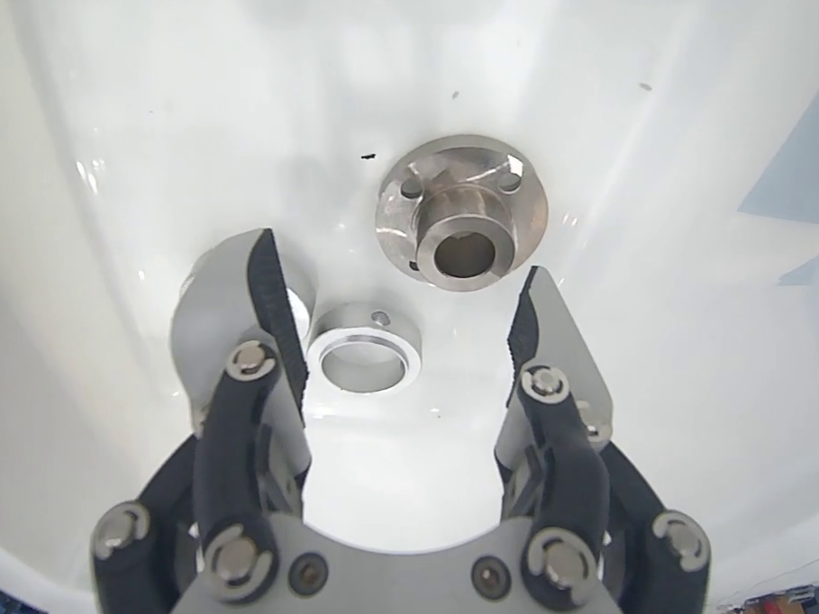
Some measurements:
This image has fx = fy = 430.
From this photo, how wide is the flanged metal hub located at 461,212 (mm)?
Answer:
approx. 55 mm
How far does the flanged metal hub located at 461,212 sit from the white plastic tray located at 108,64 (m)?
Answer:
approx. 0.108 m
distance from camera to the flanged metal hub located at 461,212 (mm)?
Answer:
approx. 123 mm
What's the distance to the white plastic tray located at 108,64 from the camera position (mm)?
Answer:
approx. 116 mm
